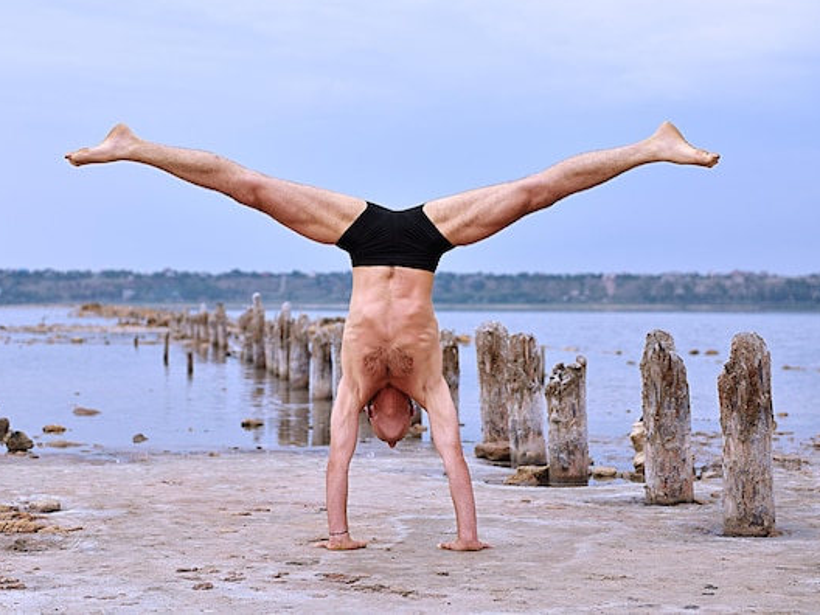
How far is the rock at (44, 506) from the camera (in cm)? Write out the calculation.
Endpoints: (27, 506), (61, 506)
Real span ≈ 29.3 cm
Apparent span = 61 - 27 = 34 px
Focal length ≈ 1240 px
Distance = focal length * real span / apparent span = 1240 * 29.3 / 34 = 1068.6 cm
